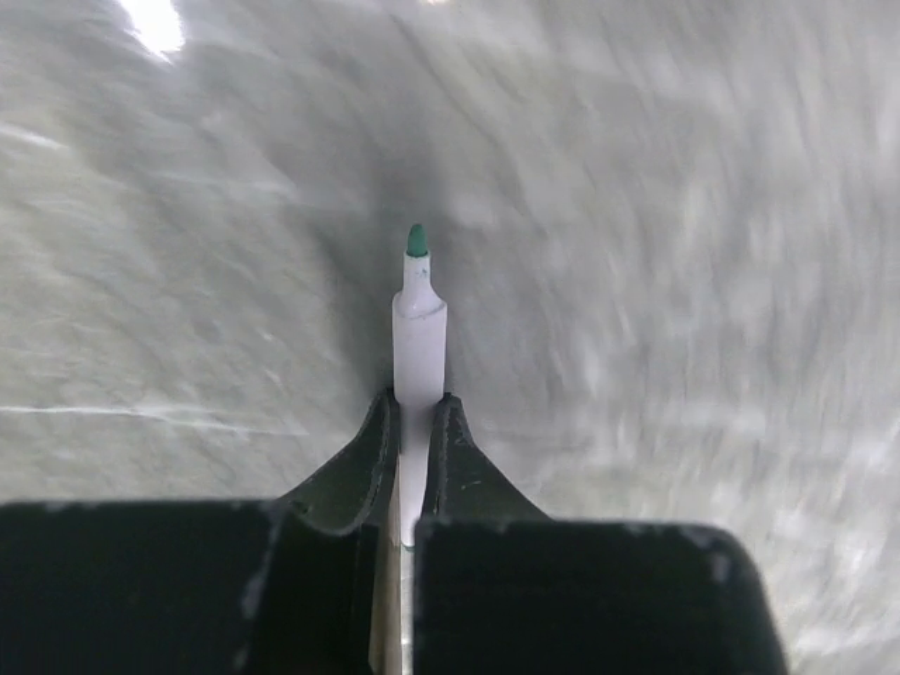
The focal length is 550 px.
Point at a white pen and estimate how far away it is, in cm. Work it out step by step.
Pixel: (419, 312)
Opposite edges: (394, 386), (443, 386)
Size in pixels = 443 − 394 = 49 px
True size ≈ 1.2 cm
Distance = focal length × true size ÷ size in pixels = 550 × 1.2 ÷ 49 = 13.5 cm
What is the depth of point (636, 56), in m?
0.109
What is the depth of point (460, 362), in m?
0.148
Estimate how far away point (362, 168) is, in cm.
11.3
